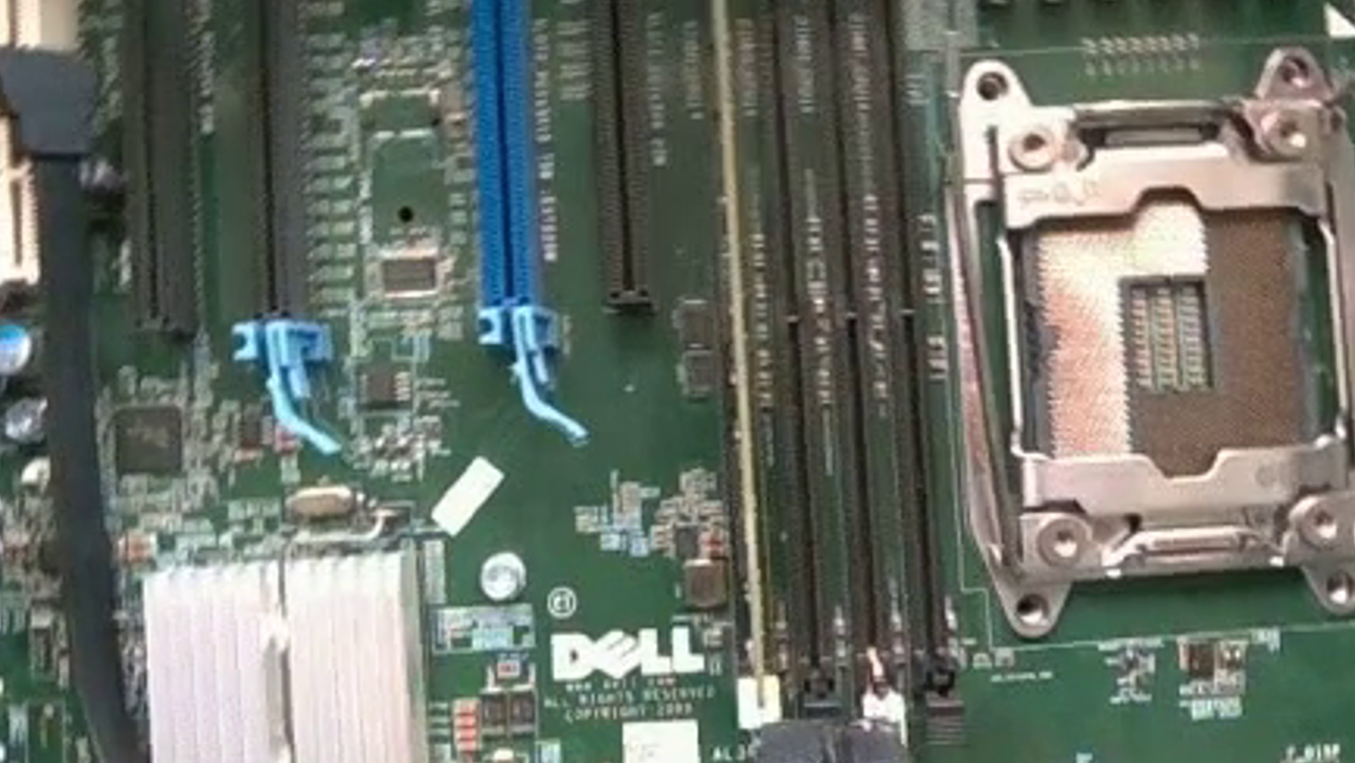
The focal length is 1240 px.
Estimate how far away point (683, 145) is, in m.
0.224
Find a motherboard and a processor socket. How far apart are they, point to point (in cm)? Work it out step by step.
Motherboard: at (761, 220), depth: about 22.2 cm
Processor socket: at (1171, 404), depth: about 22.0 cm
Gap in the image plane: about 8.0 cm
Depth gap = 22.2 - 22.0 = 0.2 cm
Straight-line distance = sqrt(gap in the image plane^2 + depth gap^2) = sqrt(8.0^2 + 0.2^2) = 8.0 cm
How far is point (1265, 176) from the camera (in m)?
0.220
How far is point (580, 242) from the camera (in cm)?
22.3
